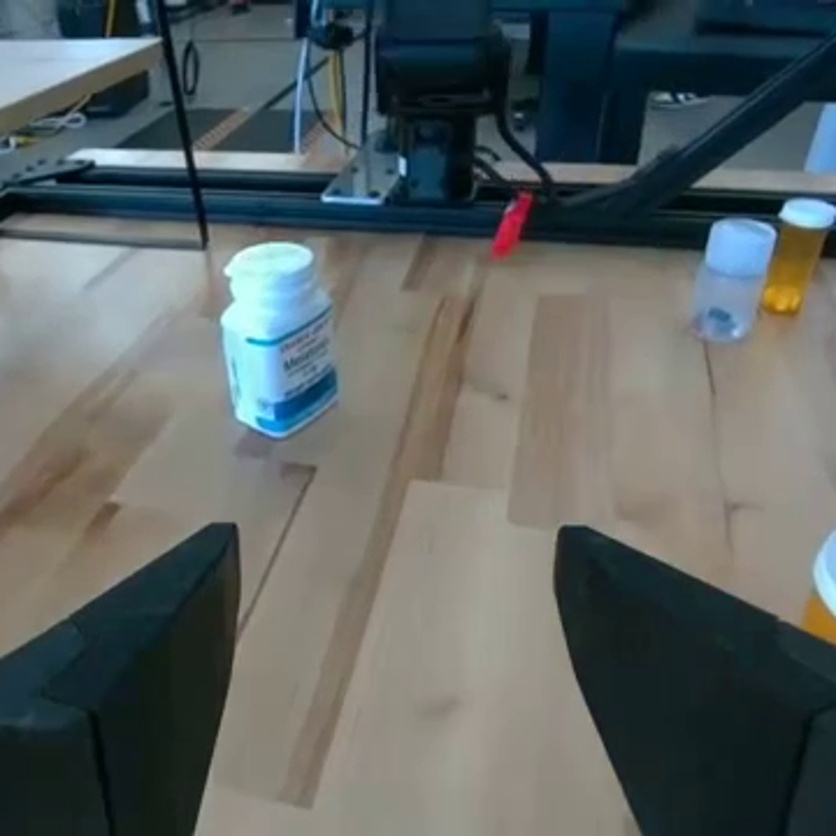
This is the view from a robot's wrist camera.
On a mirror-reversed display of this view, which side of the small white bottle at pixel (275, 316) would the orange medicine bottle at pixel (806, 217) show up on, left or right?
Left.
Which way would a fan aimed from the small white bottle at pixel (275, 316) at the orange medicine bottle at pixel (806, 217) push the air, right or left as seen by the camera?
Right.
